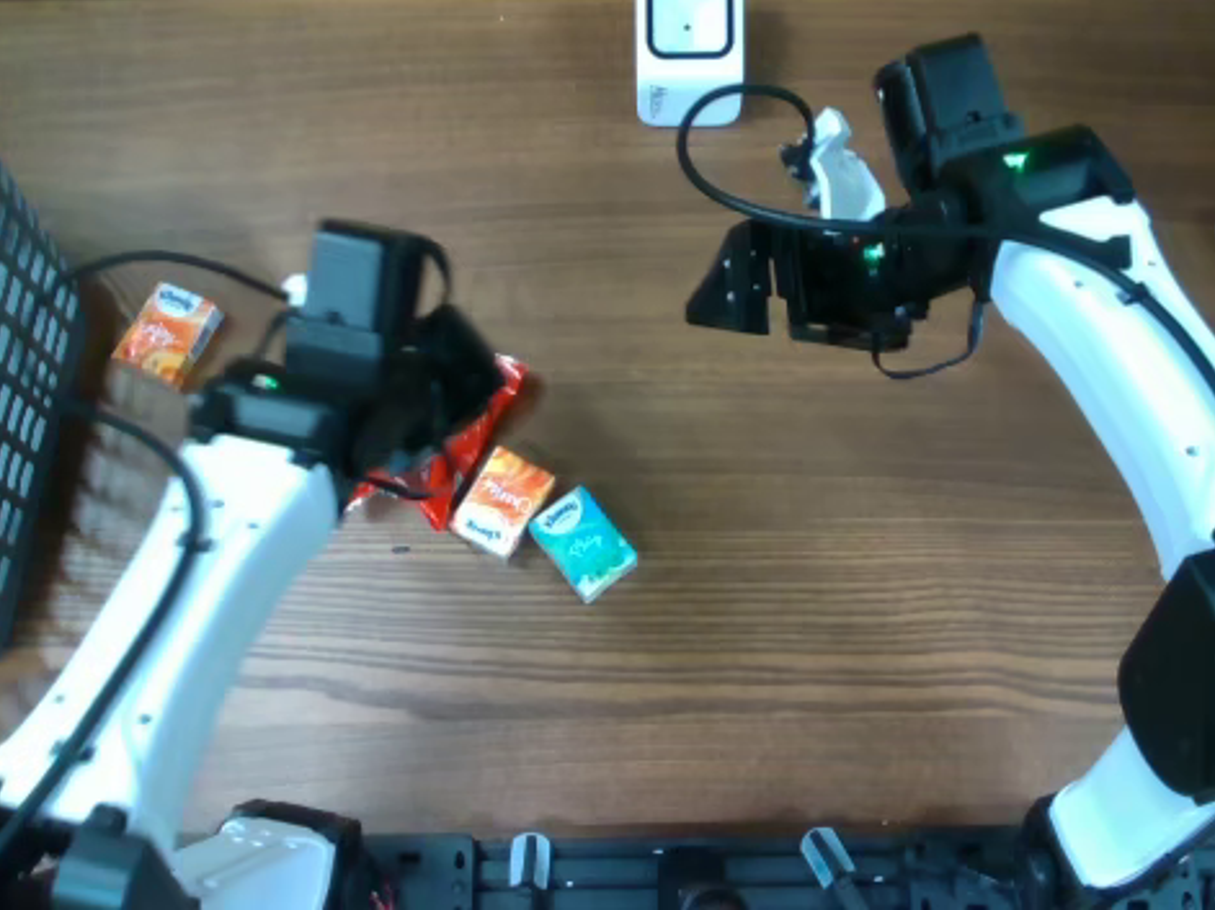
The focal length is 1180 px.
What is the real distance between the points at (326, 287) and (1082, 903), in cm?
54.0
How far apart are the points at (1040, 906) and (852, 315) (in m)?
0.372
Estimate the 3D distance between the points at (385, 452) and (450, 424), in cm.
13.1
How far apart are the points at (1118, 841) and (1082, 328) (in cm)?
28.7
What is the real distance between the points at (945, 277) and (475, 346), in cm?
27.5
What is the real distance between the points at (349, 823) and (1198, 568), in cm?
50.6
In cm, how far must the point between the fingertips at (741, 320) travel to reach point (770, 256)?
9.5
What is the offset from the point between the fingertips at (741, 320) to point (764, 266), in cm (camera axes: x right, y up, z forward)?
0.5, 2.2, -9.5
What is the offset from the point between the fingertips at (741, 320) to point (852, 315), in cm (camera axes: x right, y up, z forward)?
5.9, -0.6, -8.6
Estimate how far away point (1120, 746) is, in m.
0.581
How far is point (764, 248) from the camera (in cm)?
69.6
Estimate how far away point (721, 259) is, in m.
0.715
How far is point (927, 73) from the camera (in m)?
0.614
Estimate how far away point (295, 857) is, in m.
0.638
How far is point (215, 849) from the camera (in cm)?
59.8
